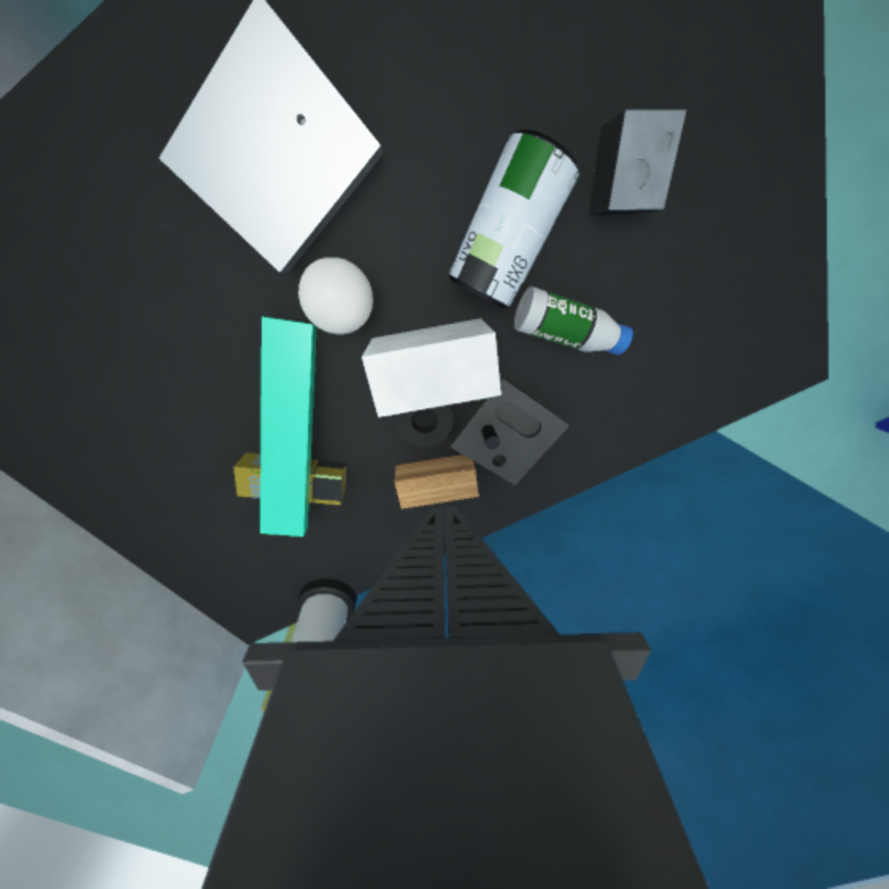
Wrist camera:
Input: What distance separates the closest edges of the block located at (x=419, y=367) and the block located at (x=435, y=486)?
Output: 4.1 inches
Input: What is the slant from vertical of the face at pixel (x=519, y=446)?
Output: 90°
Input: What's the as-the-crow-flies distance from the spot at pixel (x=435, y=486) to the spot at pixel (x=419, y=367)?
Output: 6.6 inches
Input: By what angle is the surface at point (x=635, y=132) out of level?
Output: 0°
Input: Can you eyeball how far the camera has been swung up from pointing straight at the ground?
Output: 28°
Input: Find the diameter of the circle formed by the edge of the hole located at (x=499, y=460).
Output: 0.7 inches
